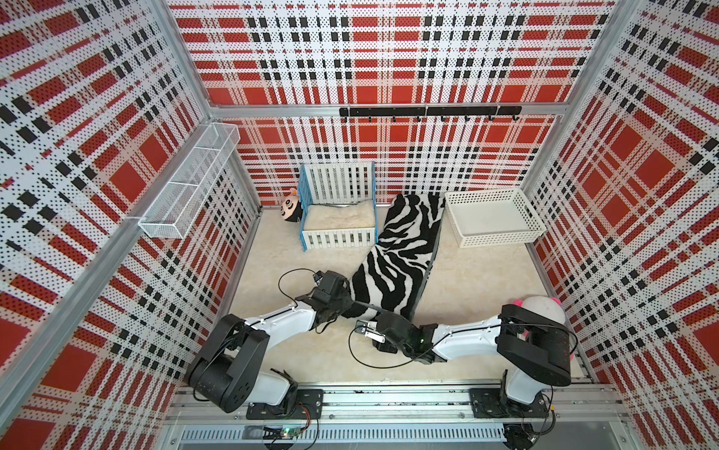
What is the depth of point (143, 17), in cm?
68.2
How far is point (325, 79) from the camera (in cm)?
85.9
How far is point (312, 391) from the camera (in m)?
0.767
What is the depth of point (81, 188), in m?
0.532
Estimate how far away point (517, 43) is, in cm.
78.5
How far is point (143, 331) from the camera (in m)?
0.671
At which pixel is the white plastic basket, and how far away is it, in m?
(511, 221), 1.182 m
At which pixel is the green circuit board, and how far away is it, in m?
(269, 432), 0.735 m
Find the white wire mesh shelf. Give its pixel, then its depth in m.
(195, 185), 0.710 m
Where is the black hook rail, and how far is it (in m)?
(493, 111), 0.899 m
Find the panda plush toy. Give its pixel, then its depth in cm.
(291, 209), 111.2 cm
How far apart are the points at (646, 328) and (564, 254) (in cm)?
33.3
